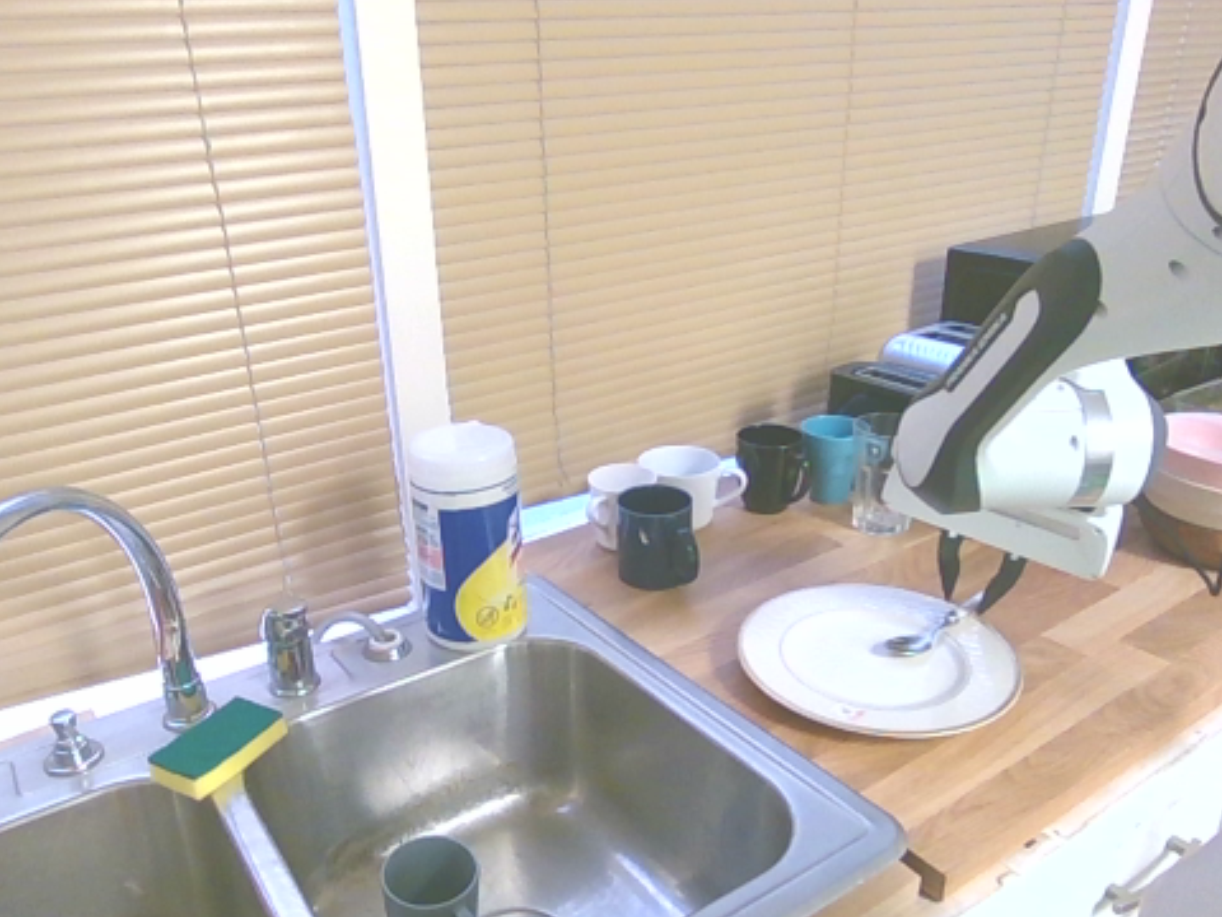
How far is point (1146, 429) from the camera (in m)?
0.70
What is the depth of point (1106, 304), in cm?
56.2
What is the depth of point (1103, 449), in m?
0.70
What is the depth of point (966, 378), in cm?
67.4
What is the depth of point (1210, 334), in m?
0.55
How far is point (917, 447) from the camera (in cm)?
73.2
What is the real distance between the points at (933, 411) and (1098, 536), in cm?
24.0
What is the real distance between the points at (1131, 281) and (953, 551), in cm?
44.3
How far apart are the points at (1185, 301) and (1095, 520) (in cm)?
34.2
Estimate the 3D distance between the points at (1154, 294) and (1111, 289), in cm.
2.2
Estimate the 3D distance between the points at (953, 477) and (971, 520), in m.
0.23
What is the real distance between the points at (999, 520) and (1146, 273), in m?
0.39
